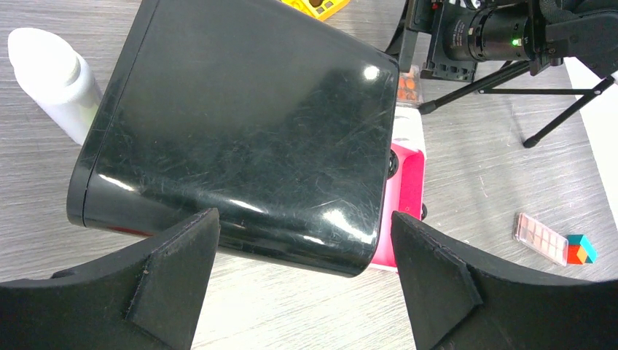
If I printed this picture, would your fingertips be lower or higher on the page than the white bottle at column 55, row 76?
Lower
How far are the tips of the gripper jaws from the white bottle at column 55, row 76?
About 19.5 cm
